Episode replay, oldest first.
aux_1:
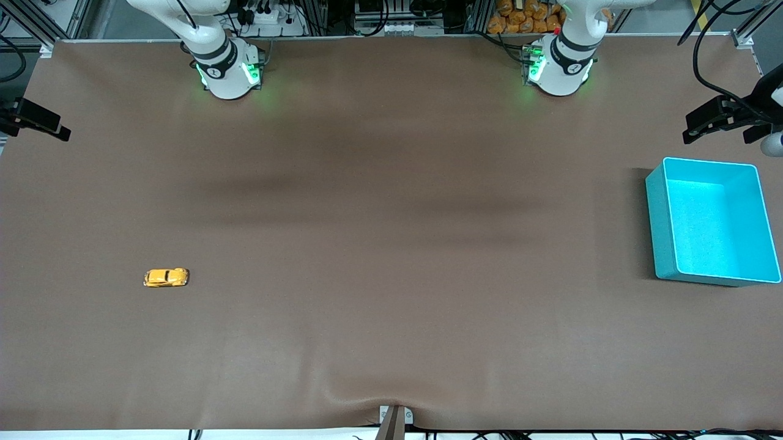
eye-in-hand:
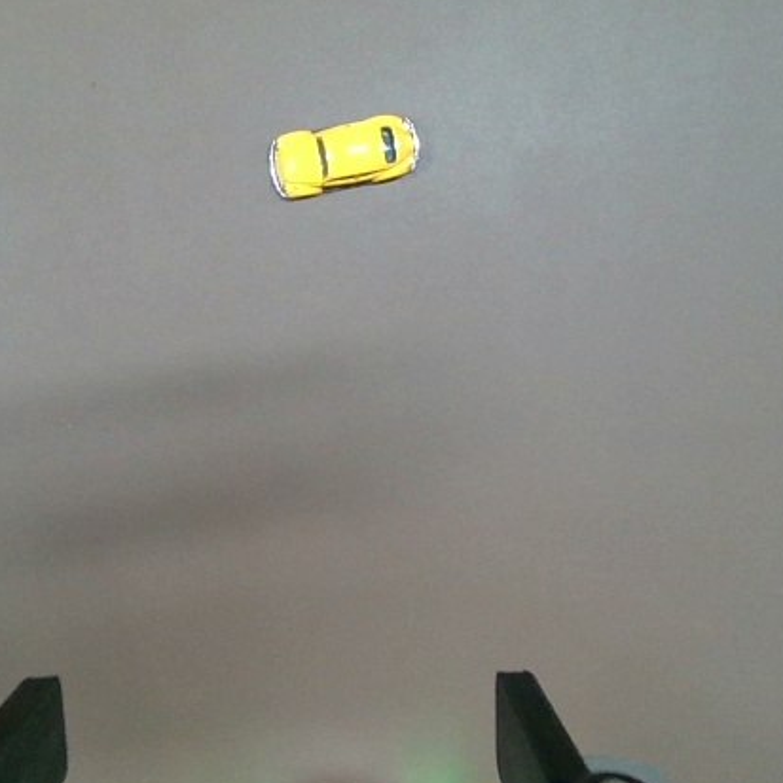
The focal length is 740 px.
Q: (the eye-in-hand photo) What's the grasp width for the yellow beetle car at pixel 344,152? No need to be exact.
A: 4 cm
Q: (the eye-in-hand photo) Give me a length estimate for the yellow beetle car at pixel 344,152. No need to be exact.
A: 11 cm
